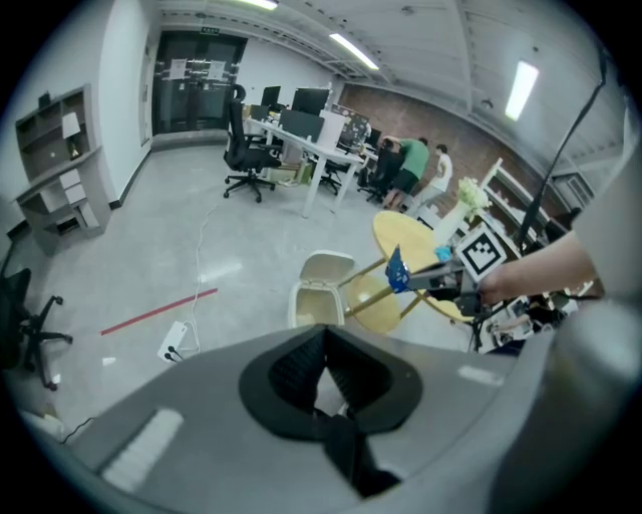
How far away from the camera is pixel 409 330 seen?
1091 mm

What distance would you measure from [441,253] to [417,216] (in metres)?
2.737

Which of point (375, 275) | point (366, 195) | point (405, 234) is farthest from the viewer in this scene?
point (366, 195)

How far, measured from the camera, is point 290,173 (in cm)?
211.7

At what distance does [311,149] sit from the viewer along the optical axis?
4.149 ft

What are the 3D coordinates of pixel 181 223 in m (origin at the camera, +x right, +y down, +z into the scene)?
(-1.235, -0.237, 1.047)

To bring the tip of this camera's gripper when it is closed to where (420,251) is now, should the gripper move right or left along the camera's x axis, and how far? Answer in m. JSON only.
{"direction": "right", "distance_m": 0.385}

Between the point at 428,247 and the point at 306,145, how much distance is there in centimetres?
135.7

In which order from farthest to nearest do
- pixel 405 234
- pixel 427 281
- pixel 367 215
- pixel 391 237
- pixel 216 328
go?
pixel 367 215 → pixel 216 328 → pixel 405 234 → pixel 391 237 → pixel 427 281

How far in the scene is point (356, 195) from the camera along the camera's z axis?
2.817m

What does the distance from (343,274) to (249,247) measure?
2.871 ft

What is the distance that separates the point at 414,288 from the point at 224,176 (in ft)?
7.936

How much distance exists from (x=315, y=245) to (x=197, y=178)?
1.822 metres

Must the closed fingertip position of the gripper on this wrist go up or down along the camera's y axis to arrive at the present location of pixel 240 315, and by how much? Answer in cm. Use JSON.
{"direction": "down", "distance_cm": 33.6}

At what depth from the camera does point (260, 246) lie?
1203 millimetres

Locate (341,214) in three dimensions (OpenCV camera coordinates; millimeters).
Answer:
(280, -495, 2045)

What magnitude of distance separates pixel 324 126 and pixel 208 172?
1746 mm

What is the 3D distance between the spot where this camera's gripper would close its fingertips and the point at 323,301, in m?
0.700

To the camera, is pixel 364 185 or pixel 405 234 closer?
pixel 405 234

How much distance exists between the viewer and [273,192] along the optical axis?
6.104 feet

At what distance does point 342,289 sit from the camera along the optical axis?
1.163m

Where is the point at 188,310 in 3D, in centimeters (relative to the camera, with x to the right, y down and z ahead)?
(-77.8, 35.5, 68.4)

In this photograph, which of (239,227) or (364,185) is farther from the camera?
(364,185)

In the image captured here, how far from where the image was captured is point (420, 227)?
737 mm

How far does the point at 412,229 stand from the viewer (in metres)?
0.670

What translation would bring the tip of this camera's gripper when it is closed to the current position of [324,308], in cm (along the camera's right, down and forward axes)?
(1.0, 25.9, 66.8)
